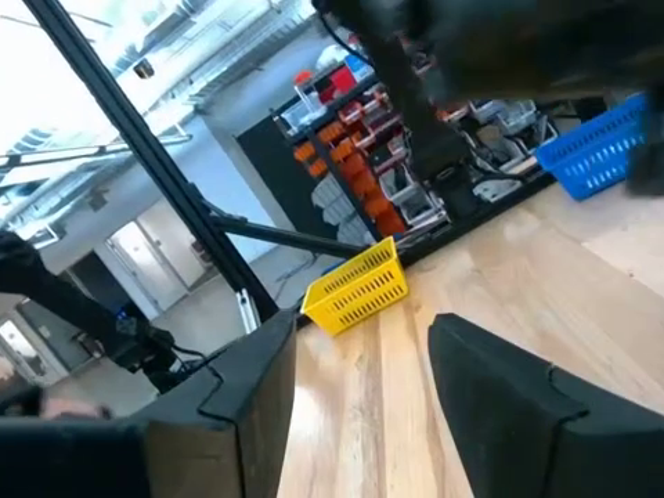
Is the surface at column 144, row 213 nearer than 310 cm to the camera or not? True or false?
false
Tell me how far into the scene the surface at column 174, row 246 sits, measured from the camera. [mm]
4669 mm
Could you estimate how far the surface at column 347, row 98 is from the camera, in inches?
91.9 in
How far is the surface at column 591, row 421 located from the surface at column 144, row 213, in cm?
491.2 cm
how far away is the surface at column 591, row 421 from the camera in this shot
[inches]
2.3 in
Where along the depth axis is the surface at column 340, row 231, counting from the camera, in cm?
285.1 cm
